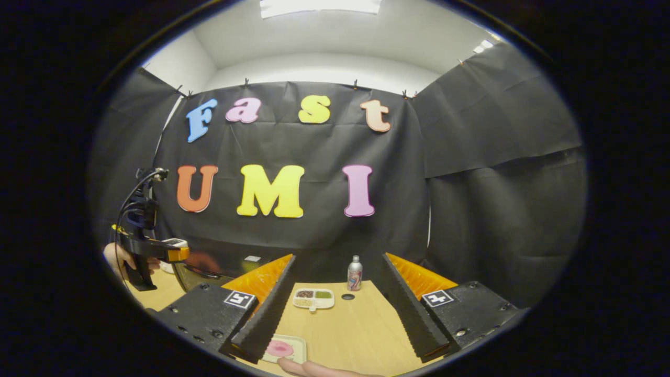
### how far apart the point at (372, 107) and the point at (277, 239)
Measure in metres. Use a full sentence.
The actual distance between the point at (372, 107) and the point at (277, 239) is close to 1.123 meters.

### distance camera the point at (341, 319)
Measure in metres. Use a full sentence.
The estimated depth of the point at (341, 319) from the camera is 0.405 meters.

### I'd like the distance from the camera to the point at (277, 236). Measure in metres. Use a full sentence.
The depth at the point at (277, 236) is 0.798 meters.

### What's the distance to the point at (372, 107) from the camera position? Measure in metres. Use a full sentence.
Along the camera's viewing axis, the point at (372, 107) is 1.029 meters out.

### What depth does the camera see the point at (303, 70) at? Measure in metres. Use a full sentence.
Seen from the camera, the point at (303, 70) lies at a depth of 1.170 meters.

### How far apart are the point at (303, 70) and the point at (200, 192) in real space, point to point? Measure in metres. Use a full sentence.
The real-world distance between the point at (303, 70) and the point at (200, 192) is approximately 1.446 meters.

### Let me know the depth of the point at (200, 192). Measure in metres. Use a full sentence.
From the lens, the point at (200, 192) is about 0.722 meters away.

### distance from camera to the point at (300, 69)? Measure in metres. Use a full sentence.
The distance from the camera to the point at (300, 69) is 1.170 meters.

